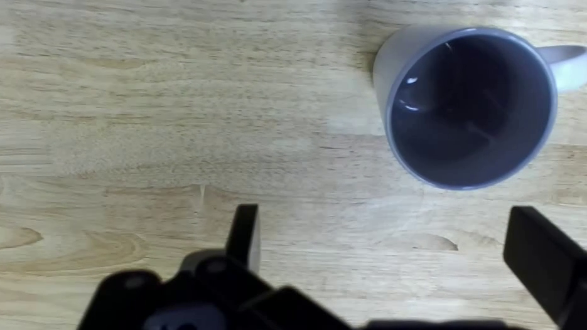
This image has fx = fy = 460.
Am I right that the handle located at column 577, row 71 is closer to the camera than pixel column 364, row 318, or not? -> Yes
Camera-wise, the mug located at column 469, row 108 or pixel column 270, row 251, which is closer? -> The mug located at column 469, row 108
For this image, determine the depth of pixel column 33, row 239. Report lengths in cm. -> 42.1 cm
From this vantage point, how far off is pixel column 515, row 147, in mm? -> 248 mm
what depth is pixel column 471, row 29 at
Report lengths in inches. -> 8.5 in
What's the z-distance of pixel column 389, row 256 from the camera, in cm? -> 41.0 cm
